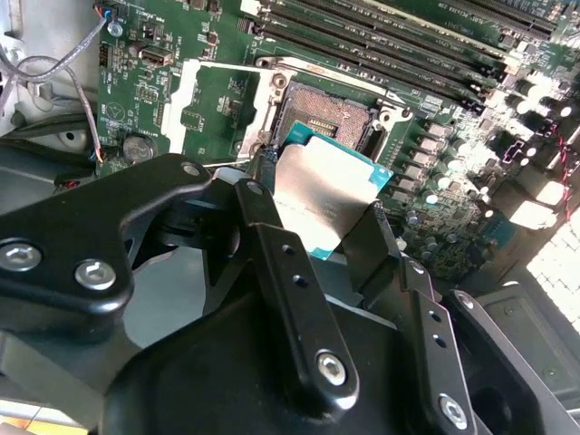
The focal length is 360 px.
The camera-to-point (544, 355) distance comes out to 20.1 centimetres.
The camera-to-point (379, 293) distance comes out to 12.2 centimetres.
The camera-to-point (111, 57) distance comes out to 21.3 centimetres.
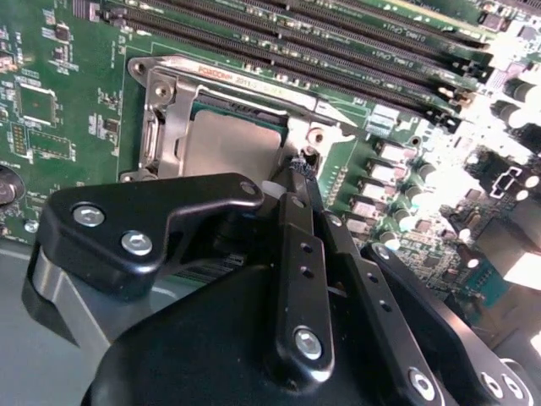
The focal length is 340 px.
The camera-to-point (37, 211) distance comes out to 18.3 centimetres.
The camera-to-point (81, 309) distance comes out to 6.7 centimetres.
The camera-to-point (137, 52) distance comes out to 13.8 centimetres.
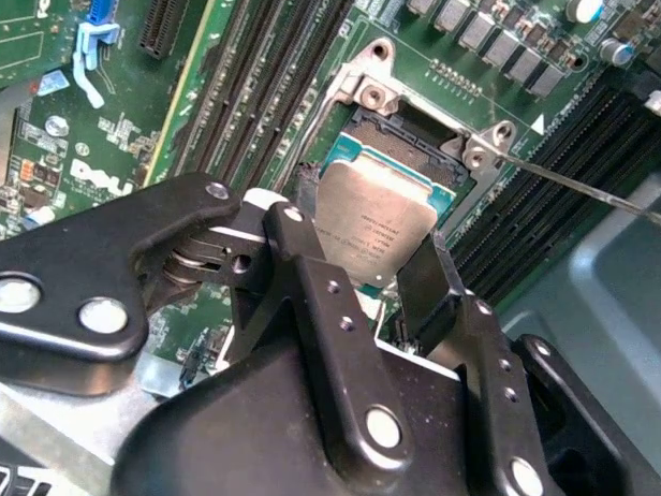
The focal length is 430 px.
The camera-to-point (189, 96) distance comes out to 13.5 centimetres.
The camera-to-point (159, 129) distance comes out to 16.1 centimetres.
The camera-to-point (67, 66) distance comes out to 14.8 centimetres.
